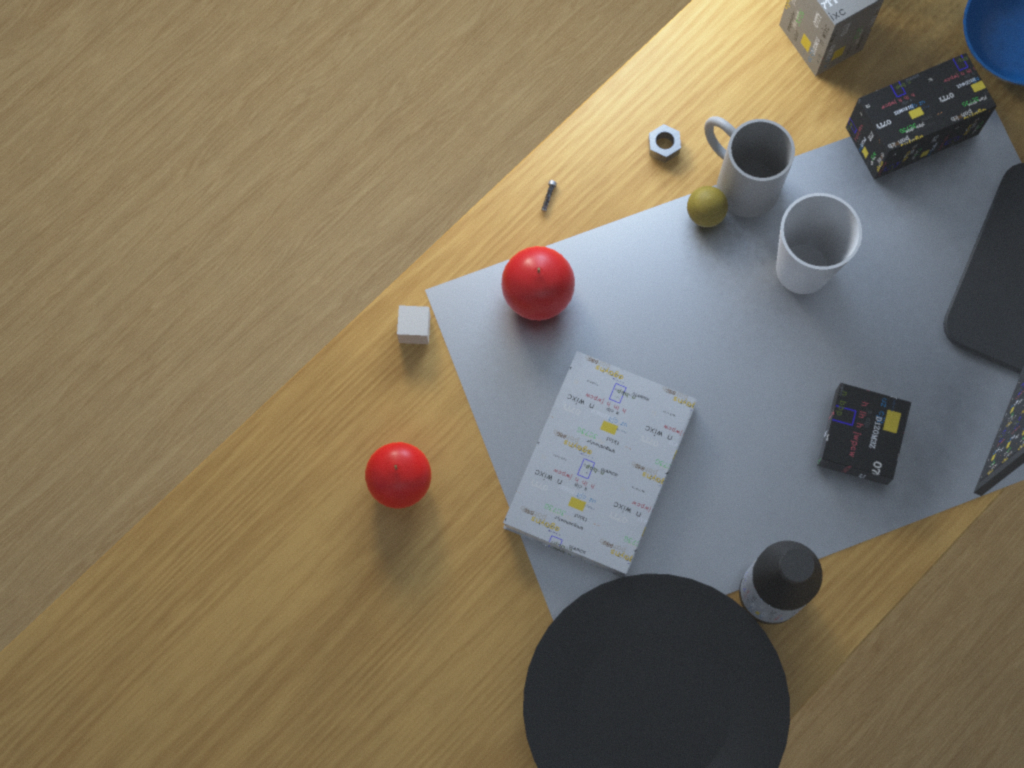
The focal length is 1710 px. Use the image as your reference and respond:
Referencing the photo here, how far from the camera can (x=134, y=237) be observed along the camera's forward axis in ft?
8.58

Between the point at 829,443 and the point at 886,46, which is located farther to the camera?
the point at 886,46

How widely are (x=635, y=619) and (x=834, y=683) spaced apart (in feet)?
2.79

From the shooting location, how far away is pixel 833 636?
1.69m

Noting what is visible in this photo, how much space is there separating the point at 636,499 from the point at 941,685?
0.94 m

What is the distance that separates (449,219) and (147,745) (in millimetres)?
1166

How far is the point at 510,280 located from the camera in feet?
5.65

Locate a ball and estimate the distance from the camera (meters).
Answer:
(707, 206), 1.761 meters

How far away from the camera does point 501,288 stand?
5.842ft

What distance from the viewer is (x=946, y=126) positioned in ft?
5.74

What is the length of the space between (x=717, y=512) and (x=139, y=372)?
114.4 centimetres

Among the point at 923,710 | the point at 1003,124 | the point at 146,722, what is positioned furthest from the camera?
the point at 923,710

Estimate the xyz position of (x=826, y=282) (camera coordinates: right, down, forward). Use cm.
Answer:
(32.1, -10.4, 175.1)

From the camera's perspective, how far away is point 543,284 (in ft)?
5.61

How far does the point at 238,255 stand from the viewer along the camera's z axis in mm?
2608

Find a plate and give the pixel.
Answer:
[656, 681]

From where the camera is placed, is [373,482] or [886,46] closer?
[373,482]

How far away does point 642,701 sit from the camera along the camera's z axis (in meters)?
1.66

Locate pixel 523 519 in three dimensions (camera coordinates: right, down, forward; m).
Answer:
(0.011, 0.133, 1.687)
